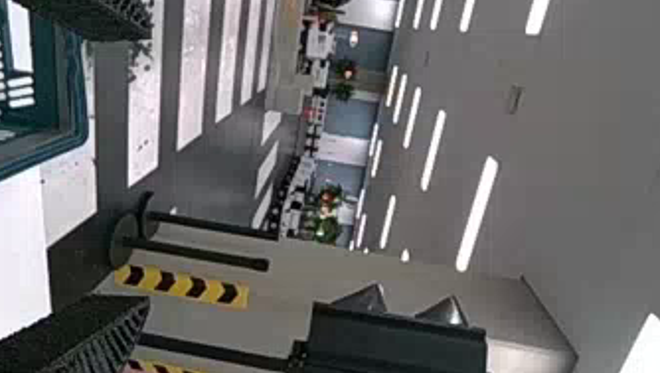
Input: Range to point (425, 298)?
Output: 2.80 m
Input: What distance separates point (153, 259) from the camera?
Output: 2.61 m
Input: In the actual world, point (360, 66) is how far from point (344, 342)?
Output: 13.50 m
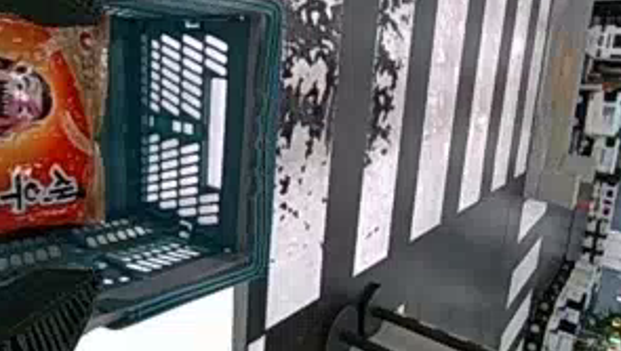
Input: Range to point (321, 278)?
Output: 2.27 m
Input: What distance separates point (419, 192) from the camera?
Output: 3.12 m
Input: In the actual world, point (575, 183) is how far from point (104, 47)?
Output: 6.44 m
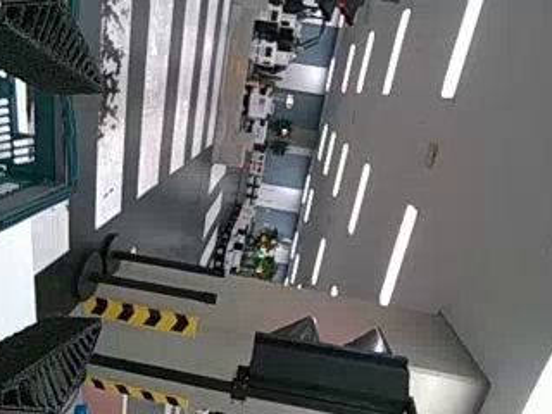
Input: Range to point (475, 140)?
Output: 3.23 m
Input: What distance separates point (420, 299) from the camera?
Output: 3.64 m
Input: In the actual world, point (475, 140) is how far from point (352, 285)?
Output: 3.30 m
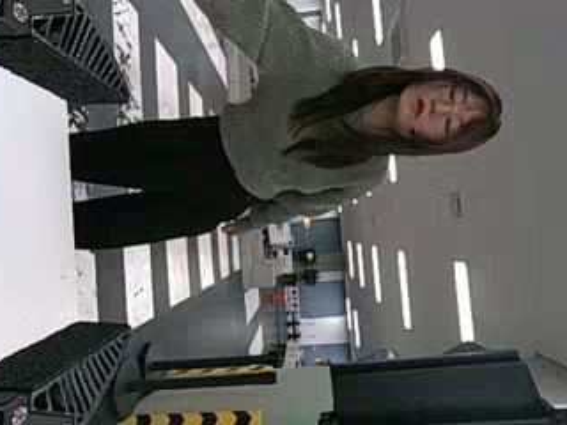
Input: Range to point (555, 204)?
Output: 2.47 m
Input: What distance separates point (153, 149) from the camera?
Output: 1.24 m
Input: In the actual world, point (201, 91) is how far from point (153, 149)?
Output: 3.69 m
